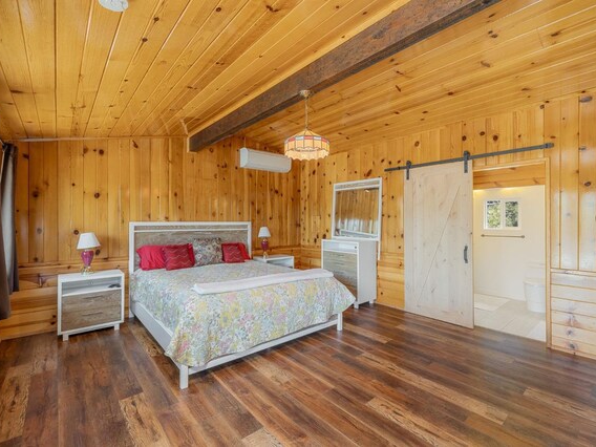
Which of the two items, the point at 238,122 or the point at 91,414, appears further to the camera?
the point at 238,122

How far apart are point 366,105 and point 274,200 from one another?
102 inches

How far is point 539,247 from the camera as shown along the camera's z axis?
4926 mm

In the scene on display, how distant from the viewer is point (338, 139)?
467 cm

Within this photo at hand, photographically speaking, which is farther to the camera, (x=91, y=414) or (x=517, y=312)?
(x=517, y=312)

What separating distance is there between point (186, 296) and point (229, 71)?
1911mm

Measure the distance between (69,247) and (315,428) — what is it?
3506 mm

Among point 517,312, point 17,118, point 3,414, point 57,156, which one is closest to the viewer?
point 3,414

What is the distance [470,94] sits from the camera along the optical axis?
310 centimetres

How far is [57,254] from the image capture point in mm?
3499

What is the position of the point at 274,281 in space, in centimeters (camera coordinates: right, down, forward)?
(-24, 57, 293)

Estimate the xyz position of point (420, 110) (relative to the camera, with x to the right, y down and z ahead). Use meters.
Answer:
(1.41, -1.31, 3.53)

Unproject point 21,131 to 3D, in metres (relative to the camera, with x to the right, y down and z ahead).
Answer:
(-2.91, -0.96, 3.04)

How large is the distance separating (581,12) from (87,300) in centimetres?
484

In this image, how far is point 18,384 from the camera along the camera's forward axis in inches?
89.8

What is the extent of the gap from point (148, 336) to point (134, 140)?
2.59m

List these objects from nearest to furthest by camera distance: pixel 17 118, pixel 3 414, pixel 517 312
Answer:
1. pixel 3 414
2. pixel 17 118
3. pixel 517 312

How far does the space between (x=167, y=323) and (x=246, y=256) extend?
2100 mm

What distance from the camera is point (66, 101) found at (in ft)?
7.87

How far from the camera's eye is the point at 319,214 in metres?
5.62

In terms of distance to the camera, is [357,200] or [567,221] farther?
[357,200]

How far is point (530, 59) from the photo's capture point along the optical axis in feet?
8.03

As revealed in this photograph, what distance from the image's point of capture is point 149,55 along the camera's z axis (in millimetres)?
1916
